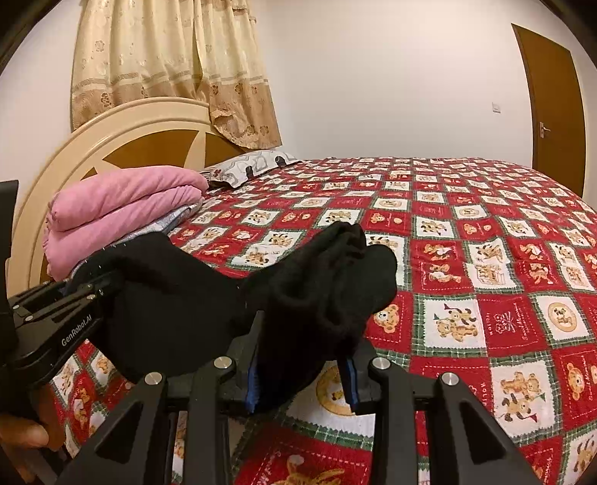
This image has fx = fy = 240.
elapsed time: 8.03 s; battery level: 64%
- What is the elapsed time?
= 8.03 s
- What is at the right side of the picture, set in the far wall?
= A brown door
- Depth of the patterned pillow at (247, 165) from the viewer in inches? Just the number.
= 41
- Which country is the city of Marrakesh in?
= Morocco
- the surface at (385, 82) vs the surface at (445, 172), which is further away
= surface at (385, 82)
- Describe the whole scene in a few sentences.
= A bedroom with white walls holds a large bed with a curved headboard and a red patchwork-style cover printed with teddy bears. A folded pink blanket and a patterned pillow lie near the headboard, below a beige curtain. In the foreground, black gripper jaws are around a piece of black cloth, and a brown door is in the background.
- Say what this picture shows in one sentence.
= A black gripper handles a dark piece of cloth over a bed with a red, bear-patterned cover in a bedroom.
